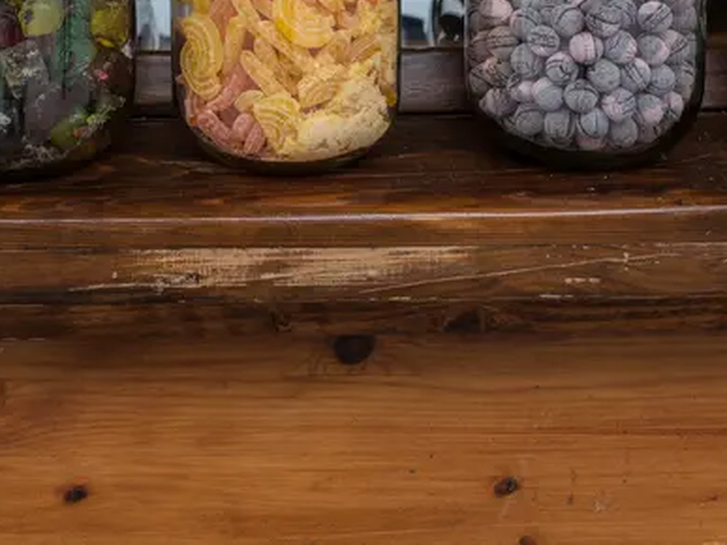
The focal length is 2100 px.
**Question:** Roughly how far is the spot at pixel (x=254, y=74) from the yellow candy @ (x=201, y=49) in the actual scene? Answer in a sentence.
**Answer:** I'd say 37 millimeters.

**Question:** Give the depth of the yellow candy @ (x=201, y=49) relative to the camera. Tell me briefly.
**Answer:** 1145 millimeters from the camera.

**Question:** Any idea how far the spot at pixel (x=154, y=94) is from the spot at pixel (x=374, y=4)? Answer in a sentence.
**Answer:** The distance is about 216 millimeters.

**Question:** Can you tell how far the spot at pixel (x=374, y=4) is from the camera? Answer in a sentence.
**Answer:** That's 1143 millimeters.

